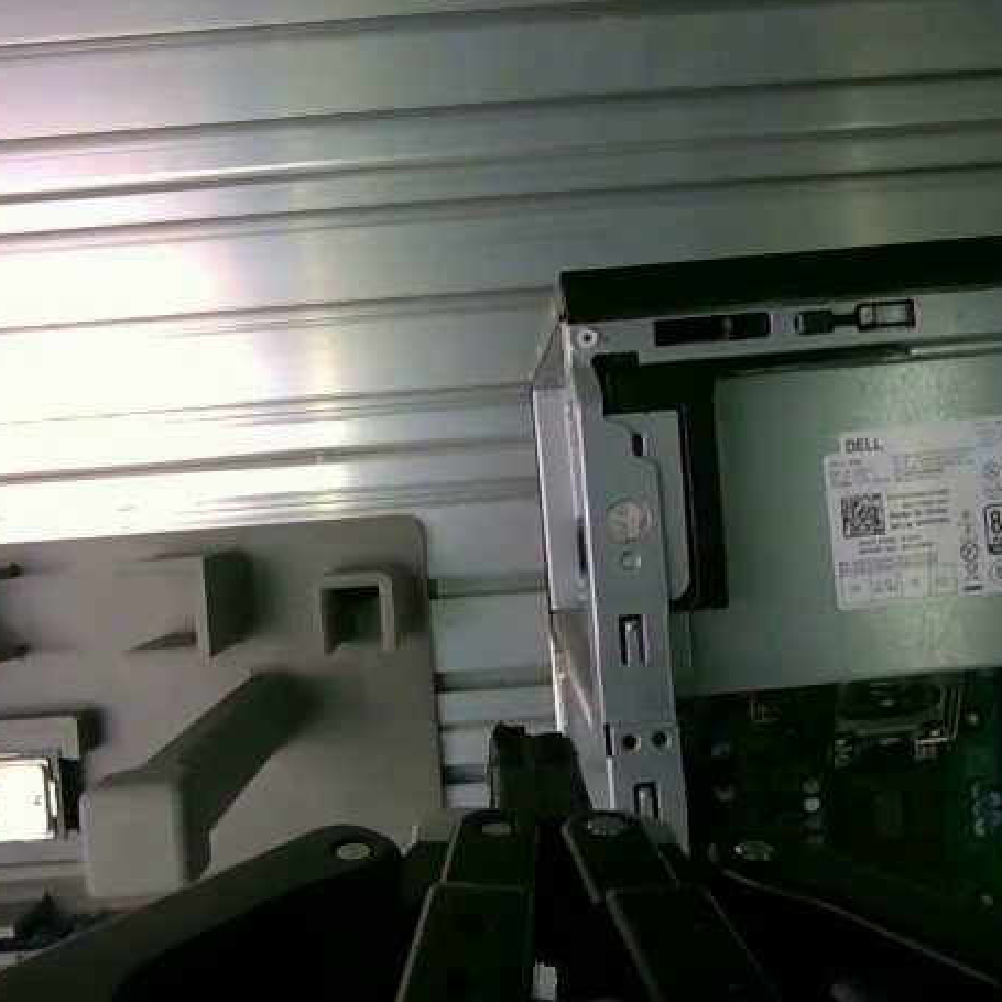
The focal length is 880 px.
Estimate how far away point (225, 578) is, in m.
0.35
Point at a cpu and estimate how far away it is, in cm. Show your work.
Position in the image: (14, 796)
Endpoints: (17, 756), (17, 842)
Apparent size = 842 - 756 = 86 px
Real size ~ 3.5 cm
Depth = focal length * real size / apparent size = 880 * 3.5 / 86 = 35.8 cm
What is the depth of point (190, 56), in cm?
36.6
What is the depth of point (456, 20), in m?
0.36
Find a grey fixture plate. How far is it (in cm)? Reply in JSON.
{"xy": [236, 705], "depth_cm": 31.0}
